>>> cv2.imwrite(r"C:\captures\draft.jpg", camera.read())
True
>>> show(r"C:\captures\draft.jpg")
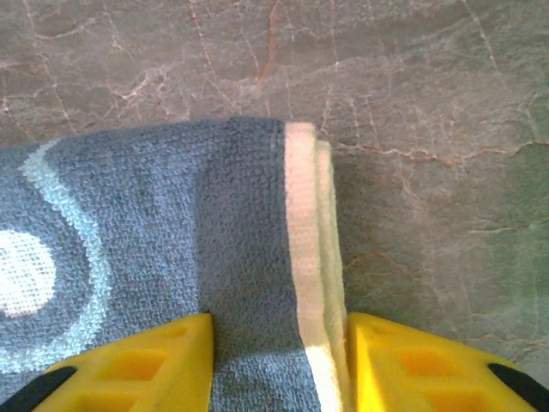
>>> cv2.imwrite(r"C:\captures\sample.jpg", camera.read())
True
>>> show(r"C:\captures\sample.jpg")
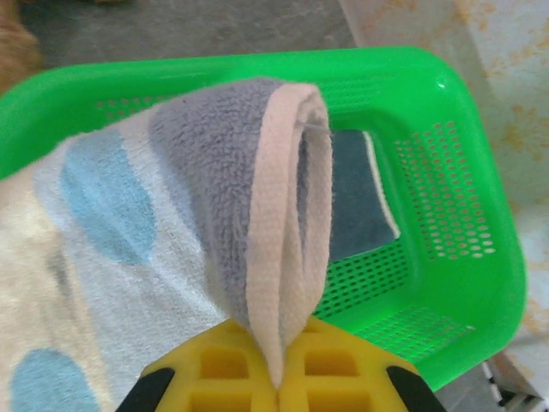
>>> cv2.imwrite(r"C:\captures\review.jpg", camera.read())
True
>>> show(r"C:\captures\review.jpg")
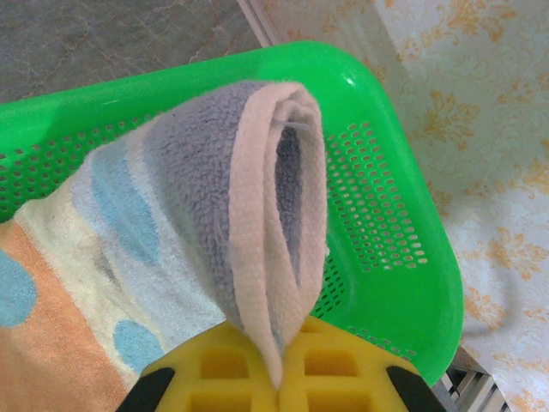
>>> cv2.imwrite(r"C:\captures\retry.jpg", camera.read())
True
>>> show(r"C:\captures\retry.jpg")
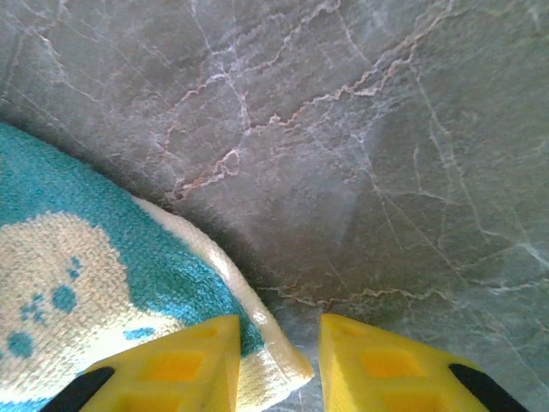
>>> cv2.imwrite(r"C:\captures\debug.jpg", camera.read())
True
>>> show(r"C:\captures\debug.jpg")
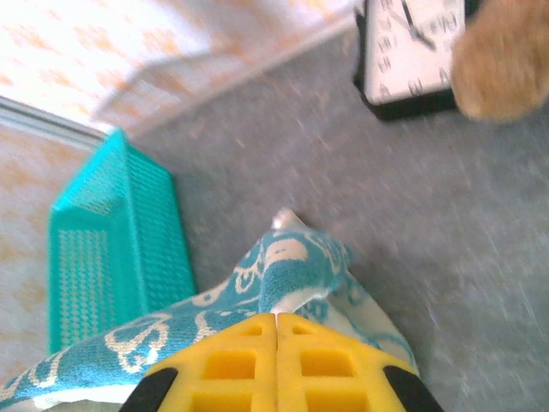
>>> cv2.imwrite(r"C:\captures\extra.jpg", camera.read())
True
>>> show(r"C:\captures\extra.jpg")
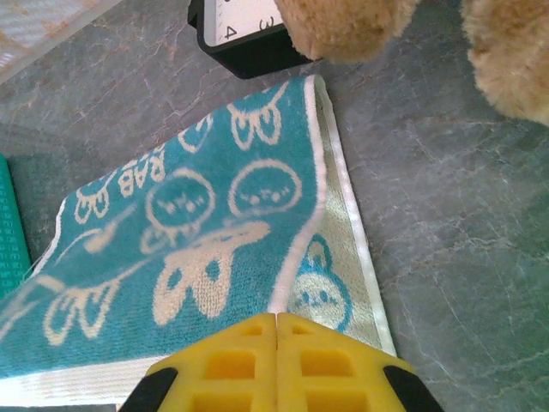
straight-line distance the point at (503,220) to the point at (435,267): 4.3 centimeters
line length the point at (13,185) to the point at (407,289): 47.4 centimeters
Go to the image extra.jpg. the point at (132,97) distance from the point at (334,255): 25.1 centimeters
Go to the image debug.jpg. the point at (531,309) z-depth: 24.7 centimeters
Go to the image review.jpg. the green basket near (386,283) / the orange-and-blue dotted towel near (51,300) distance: 25.6 centimeters
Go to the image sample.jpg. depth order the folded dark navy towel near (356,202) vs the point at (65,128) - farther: The folded dark navy towel near (356,202)
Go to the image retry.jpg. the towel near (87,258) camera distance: 9.0 centimeters
